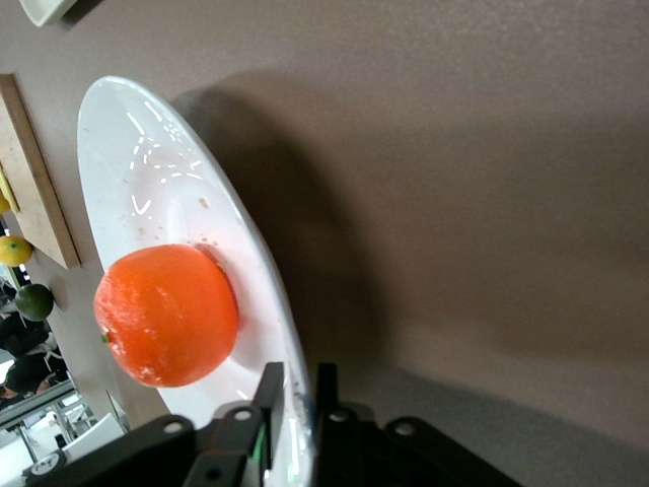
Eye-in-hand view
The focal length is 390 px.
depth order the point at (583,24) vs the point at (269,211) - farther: the point at (269,211)
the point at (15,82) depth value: 17 inches
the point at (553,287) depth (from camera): 4 inches
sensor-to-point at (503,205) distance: 4 inches
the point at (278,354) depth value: 7 inches
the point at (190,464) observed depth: 4 inches
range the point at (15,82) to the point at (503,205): 21 inches
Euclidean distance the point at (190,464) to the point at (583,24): 5 inches
